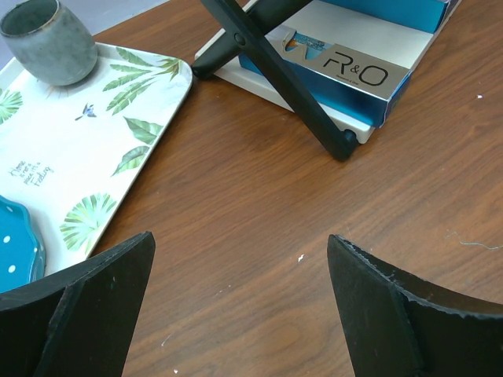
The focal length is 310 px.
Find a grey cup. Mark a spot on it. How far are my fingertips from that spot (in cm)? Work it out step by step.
Where the fingertips would meet: pixel (239, 241), depth ≈ 14.8 cm
Grey cup: pixel (47, 39), depth ≈ 36.8 cm
Ahead = object depth - fingertip depth = 36.8 - 14.8 = 22.0 cm
Right of the fingertips ≈ -24.6 cm
Down from the fingertips ≈ -20.8 cm
Straight-line distance = sqrt(ahead^2 + right^2 + down^2) = sqrt(22.0^2 + (-24.6)^2 + (-20.8)^2) = 39.0 cm
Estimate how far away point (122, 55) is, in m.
0.443
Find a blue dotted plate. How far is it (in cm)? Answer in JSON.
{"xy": [16, 243], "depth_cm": 32.4}
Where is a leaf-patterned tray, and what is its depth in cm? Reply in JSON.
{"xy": [78, 157], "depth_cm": 37.9}
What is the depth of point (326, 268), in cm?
28.8
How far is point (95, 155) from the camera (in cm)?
37.7
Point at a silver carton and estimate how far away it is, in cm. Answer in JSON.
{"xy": [346, 71], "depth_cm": 29.9}
